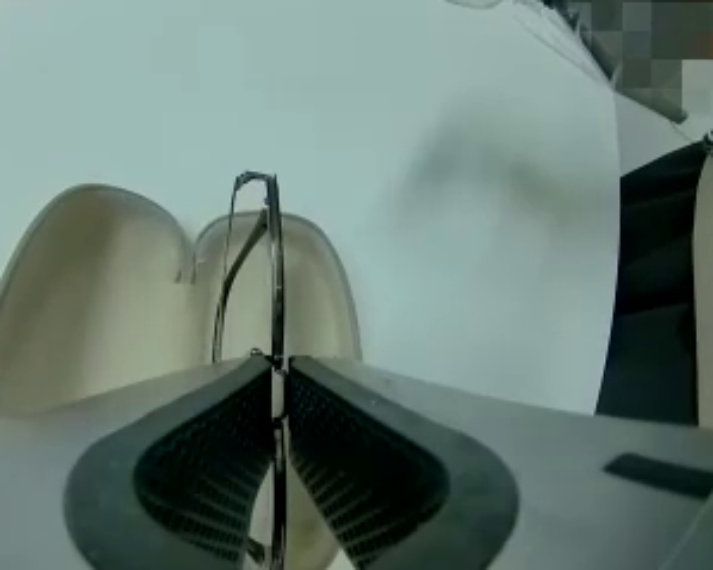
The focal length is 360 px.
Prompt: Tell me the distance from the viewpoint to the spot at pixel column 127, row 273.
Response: 15.1 centimetres.

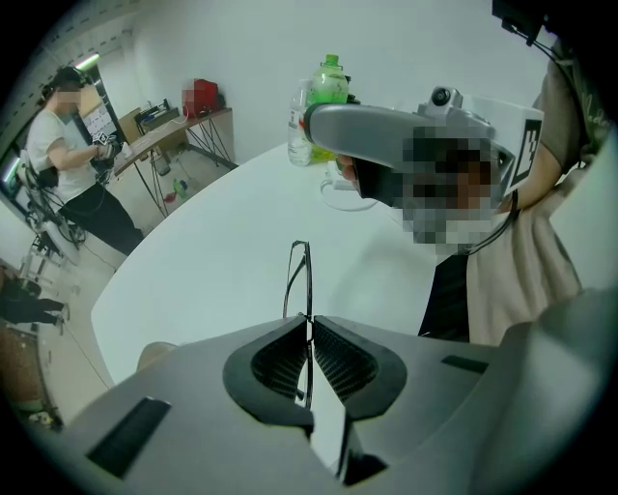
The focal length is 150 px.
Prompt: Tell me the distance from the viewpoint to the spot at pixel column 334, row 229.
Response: 30.5 centimetres.

